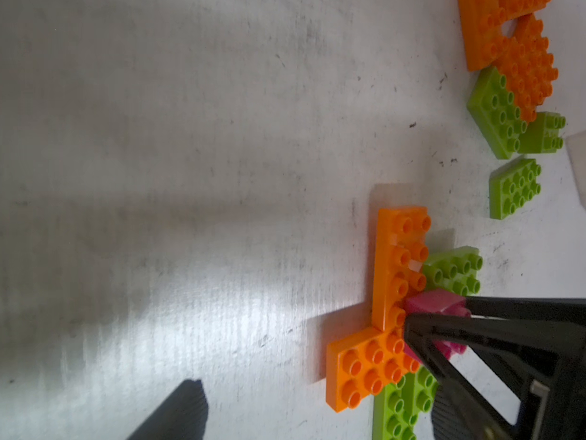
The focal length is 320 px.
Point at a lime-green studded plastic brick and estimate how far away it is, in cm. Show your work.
Location: (494, 111)
Edge pixels: (478, 77), (515, 151)
Size in pixels = √((515 - 478)² + (151 - 77)²) = 83 px
Actual size ≈ 6.2 cm
Distance from the camera = focal length × actual size / size in pixels = 320 × 6.2 / 83 = 23.9 cm
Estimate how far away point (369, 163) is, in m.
0.175
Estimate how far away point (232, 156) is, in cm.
13.0
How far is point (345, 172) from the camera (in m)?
0.166
